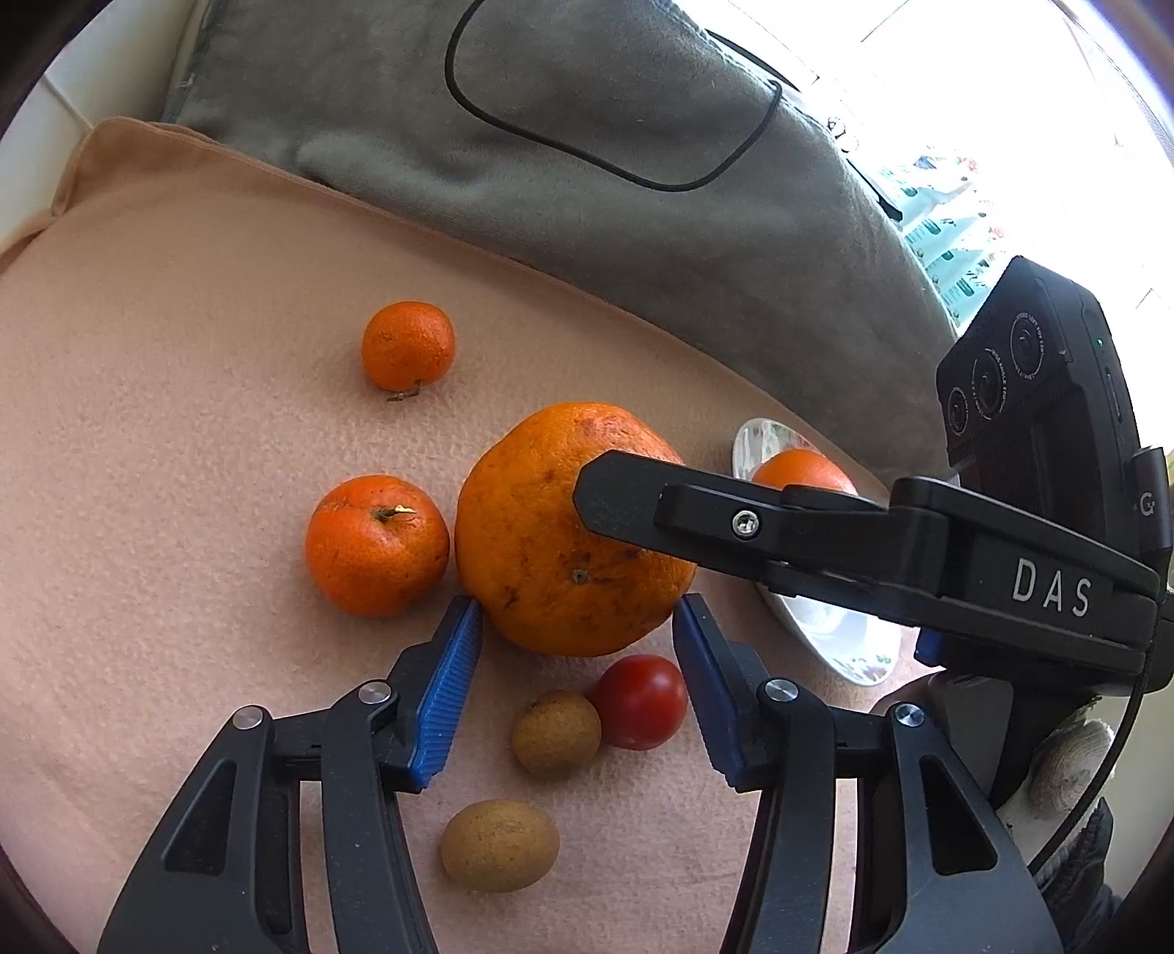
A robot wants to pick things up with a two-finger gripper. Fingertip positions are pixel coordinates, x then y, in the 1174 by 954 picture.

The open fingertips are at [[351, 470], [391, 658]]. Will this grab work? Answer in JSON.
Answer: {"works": true}

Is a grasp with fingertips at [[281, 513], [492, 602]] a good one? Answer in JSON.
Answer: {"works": false, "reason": "blocked"}

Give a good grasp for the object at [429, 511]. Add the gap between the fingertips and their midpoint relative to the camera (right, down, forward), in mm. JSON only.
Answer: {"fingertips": [[378, 441], [395, 702]], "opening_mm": 83, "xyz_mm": [-57, 20, 121]}

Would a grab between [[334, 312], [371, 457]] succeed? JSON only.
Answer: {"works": false, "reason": "slips"}

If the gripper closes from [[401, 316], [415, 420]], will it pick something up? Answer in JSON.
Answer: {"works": true}

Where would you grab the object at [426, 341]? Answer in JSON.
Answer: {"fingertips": [[382, 304], [431, 437]]}

